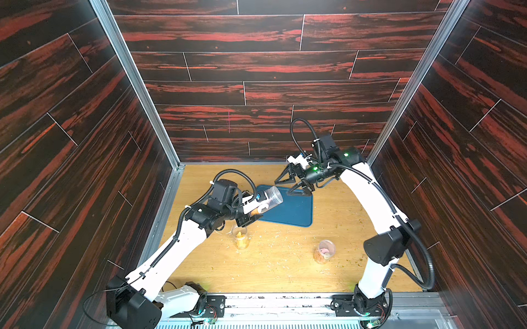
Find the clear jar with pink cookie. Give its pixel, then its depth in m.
(325, 251), 0.837 m
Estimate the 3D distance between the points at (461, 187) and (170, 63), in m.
1.16
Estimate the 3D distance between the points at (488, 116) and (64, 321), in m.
1.35
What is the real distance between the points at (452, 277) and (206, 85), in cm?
120.6
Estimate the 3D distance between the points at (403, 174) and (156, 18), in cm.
119.6
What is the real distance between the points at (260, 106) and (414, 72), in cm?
66.7
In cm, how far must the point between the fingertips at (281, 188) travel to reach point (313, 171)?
13.4
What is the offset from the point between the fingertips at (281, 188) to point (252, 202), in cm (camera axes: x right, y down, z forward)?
-9.8, 4.1, -8.5
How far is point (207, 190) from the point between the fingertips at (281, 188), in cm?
26.0
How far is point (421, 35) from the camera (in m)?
0.75
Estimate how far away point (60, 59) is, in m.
0.56
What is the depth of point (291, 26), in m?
0.71
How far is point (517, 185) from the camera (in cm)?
52.5
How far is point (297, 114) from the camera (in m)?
0.99
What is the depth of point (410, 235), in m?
0.43
